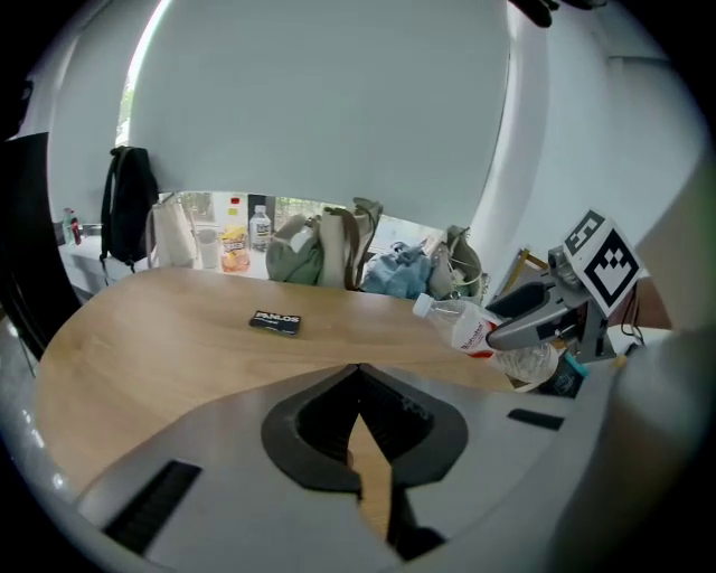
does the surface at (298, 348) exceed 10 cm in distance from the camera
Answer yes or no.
yes
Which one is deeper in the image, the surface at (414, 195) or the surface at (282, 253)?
It would be the surface at (414, 195).
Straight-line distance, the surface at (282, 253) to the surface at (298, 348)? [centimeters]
Around 27.2 cm, point to point.
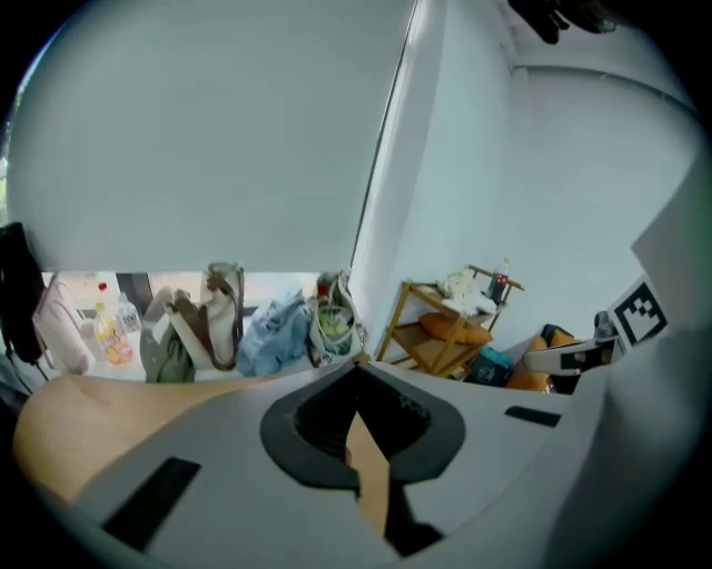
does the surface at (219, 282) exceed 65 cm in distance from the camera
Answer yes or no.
no
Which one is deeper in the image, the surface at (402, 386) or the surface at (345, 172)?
It would be the surface at (345, 172).
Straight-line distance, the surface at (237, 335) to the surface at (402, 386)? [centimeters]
Around 60.2 cm, point to point.
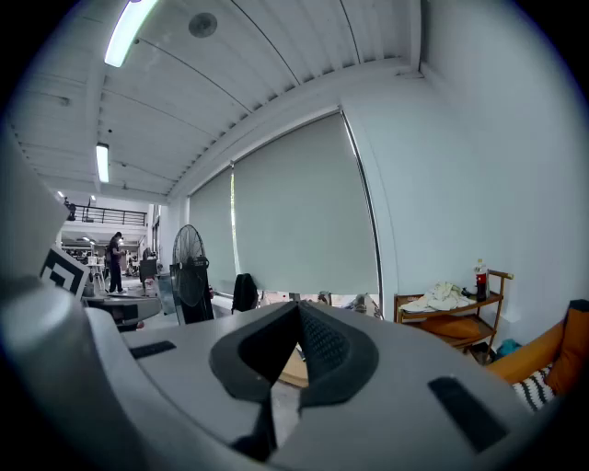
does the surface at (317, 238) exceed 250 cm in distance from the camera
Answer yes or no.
no
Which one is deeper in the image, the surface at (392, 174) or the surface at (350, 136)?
It would be the surface at (350, 136).
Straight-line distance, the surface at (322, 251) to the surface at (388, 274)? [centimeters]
Around 61.3 cm, point to point.
